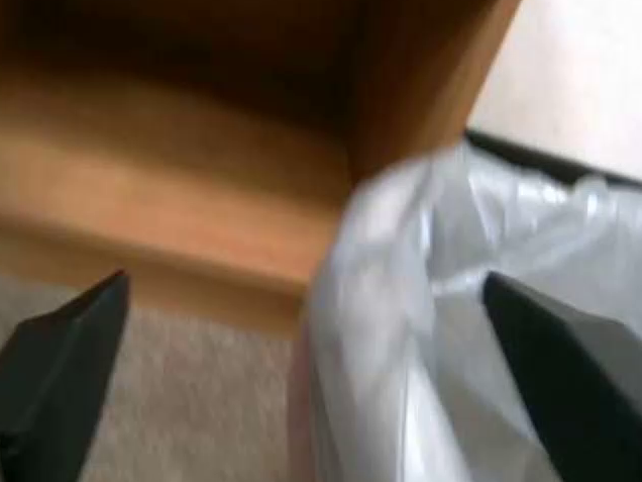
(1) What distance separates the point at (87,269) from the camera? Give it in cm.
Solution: About 39.0cm.
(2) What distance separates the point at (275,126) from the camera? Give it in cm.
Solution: About 54.5cm.
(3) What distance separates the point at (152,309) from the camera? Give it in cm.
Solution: About 41.7cm.
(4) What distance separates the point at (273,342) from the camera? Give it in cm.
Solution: About 44.3cm.
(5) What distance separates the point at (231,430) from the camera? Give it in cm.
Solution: About 38.4cm.
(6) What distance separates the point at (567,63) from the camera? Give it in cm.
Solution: About 67.3cm.
